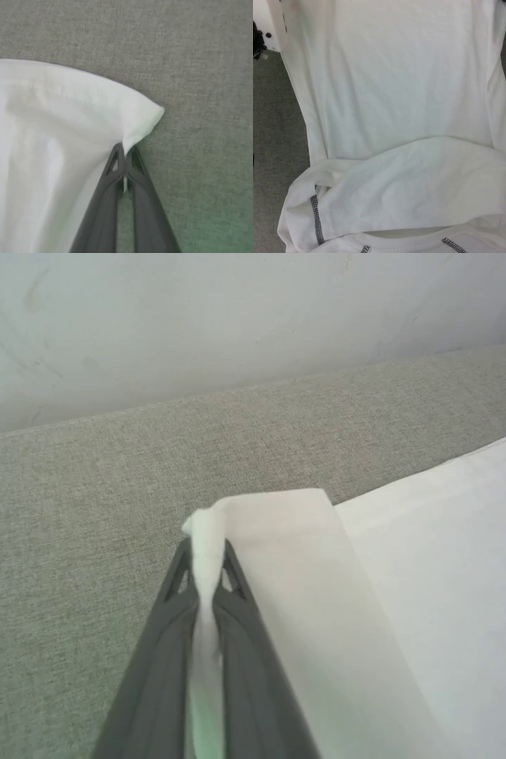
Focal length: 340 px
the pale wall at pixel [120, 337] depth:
26.5 cm
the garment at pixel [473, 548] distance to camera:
16.4 cm
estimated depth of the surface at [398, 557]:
15.4 cm
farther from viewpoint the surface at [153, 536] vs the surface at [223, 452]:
the surface at [223, 452]
